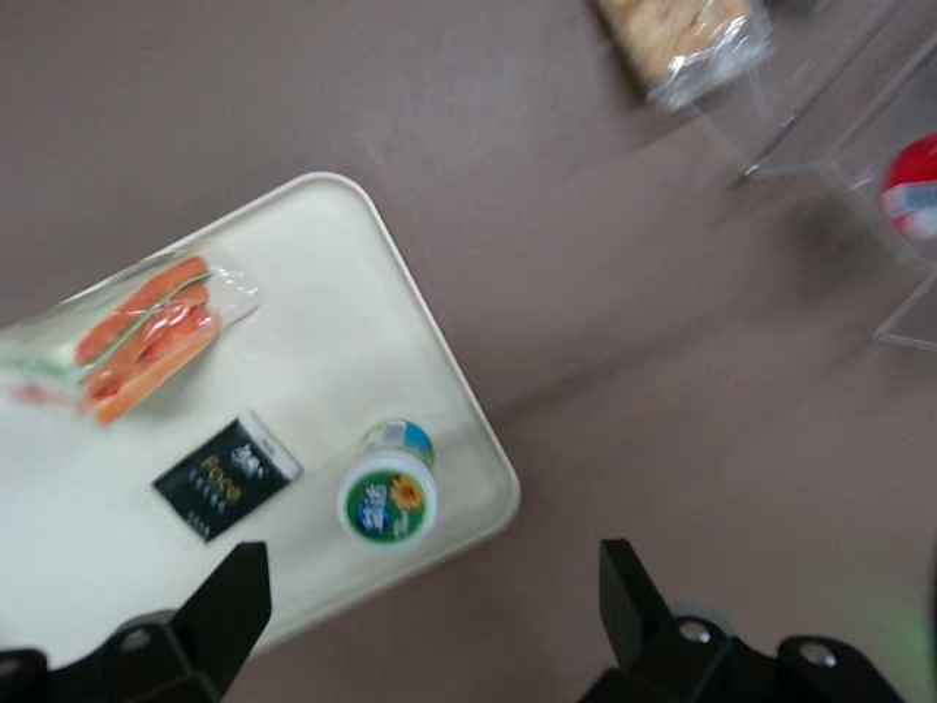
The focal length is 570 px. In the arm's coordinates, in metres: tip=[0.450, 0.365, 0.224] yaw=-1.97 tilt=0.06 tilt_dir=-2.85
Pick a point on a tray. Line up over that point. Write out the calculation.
Tray: at (340, 352)
Where the gripper would land: (449, 374)
Error right in the image ≈ -0.071 m
Error up in the image ≈ 0.018 m
Image right, in the arm's axes = (cos(yaw), sin(yaw)) = (cos(-1.97), sin(-1.97)) = (-0.389, -0.921)
Image up, in the arm's axes = (-sin(yaw), cos(yaw)) = (0.921, -0.389)
Move = error right × image right + error up × image up = -0.071 × (-0.389, -0.921) + 0.018 × (0.921, -0.389) = (0.044, 0.058) m
Goal = tip + move = (0.450, 0.365) + (0.044, 0.058) = (0.494, 0.423) m
Length of the move = √(0.044² + 0.058²) = 0.073 m
Lined up to begin with (within 0.02 m)? 0.073 ≥ 0.02, so no
